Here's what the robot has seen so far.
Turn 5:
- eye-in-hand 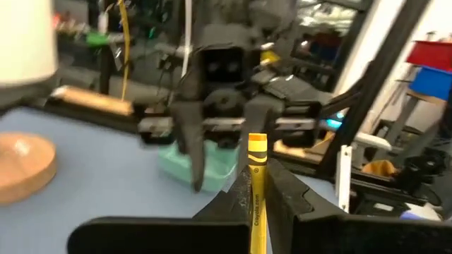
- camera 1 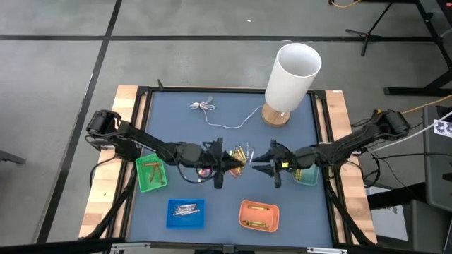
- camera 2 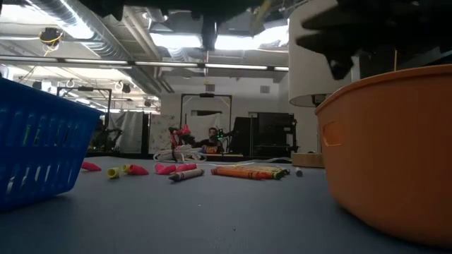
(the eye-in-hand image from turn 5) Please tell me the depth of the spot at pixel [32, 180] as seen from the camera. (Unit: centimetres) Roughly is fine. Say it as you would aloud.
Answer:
Thirty-three centimetres.
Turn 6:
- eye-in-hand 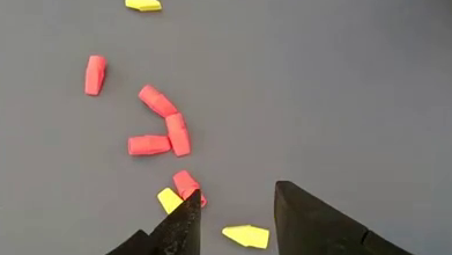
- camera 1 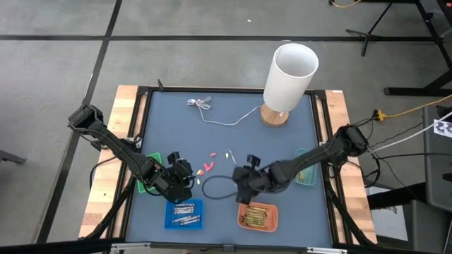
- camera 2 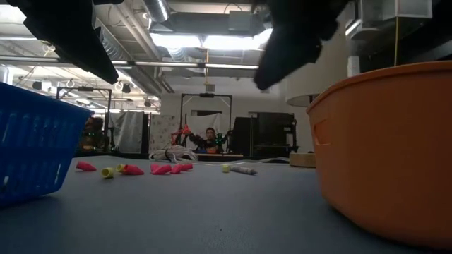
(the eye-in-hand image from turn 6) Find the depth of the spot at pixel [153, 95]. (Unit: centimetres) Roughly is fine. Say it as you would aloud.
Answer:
Twenty-three centimetres.
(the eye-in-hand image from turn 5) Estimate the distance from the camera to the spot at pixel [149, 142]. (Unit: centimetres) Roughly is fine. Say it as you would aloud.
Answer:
Twenty-five centimetres.
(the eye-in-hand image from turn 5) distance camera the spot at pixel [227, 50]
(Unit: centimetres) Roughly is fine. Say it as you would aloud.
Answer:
Nineteen centimetres.
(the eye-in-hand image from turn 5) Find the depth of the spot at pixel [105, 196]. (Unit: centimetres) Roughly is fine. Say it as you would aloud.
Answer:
Thirty-six centimetres.
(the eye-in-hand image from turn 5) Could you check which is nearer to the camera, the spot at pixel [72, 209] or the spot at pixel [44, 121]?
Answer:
The spot at pixel [72, 209].
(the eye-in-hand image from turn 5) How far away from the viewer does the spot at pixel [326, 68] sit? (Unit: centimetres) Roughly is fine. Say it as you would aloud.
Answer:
Three hundred sixteen centimetres.
